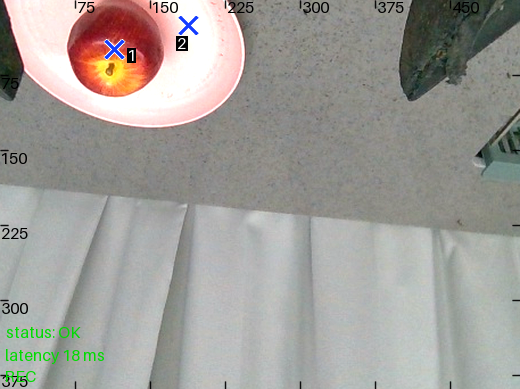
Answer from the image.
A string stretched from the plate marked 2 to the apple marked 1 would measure 0.08 m.
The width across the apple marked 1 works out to 0.08 m.
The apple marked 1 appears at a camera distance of 0.37 m.
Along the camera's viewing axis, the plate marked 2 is 0.43 m out.
